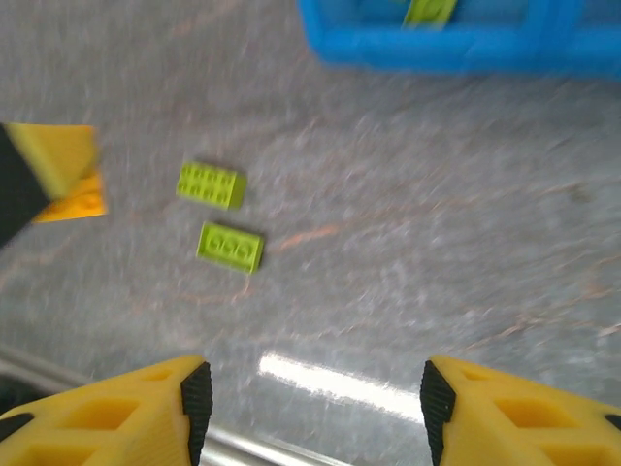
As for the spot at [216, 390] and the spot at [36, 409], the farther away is the spot at [216, 390].
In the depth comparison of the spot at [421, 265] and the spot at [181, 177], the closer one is the spot at [421, 265].
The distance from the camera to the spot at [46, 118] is 19.0 inches.
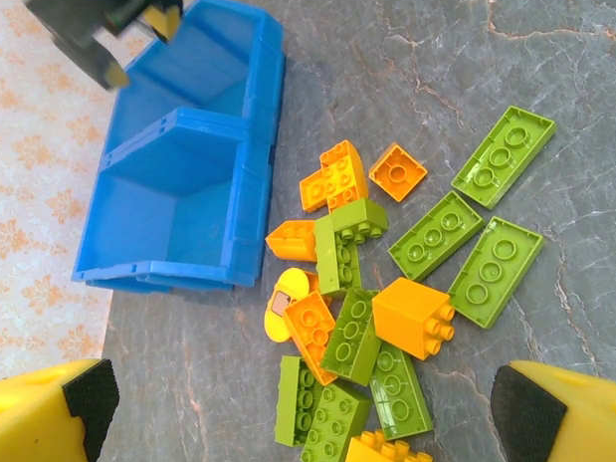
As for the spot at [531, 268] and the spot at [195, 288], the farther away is the spot at [195, 288].
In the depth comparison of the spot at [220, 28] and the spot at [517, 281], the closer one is the spot at [517, 281].
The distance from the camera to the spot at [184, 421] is 16.7 inches.
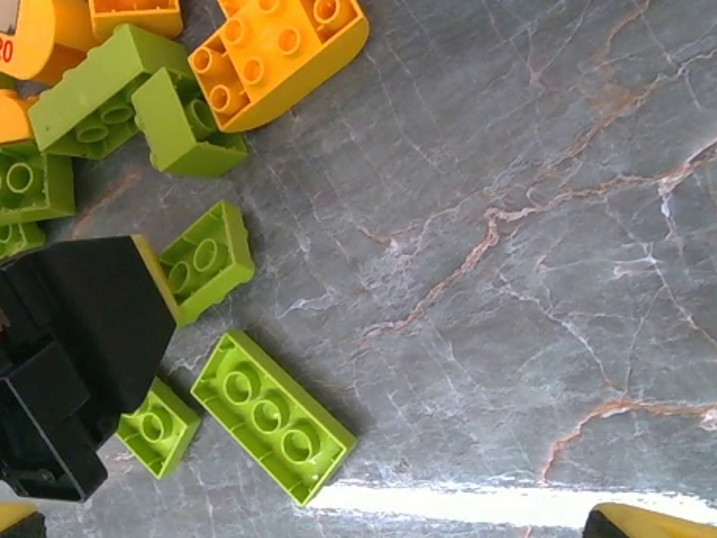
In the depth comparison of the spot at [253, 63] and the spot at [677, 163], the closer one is the spot at [677, 163].
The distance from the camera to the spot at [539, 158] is 7.5 inches.
